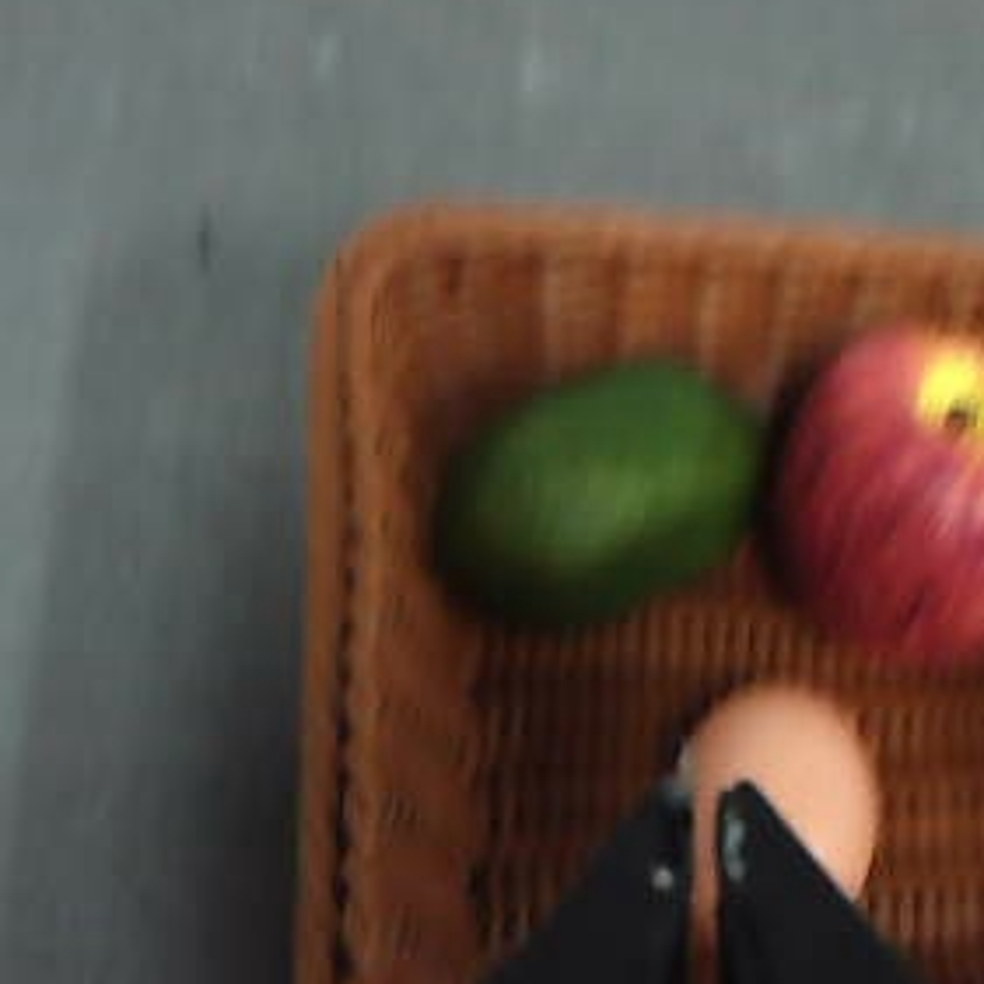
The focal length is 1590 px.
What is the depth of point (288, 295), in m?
0.429
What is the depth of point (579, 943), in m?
0.099
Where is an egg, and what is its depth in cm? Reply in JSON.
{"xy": [786, 737], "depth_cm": 32.7}
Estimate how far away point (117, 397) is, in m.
0.399
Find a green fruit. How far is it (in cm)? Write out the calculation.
Pixel: (597, 499)
Endpoints: (442, 568), (756, 420)
Size in the image = sqrt((756 - 442)**2 + (568 - 420)**2) = 347 px
Physical size ~ 7.7 cm
Depth = focal length * physical size / size in the image = 1590 * 7.7 / 347 = 35.3 cm
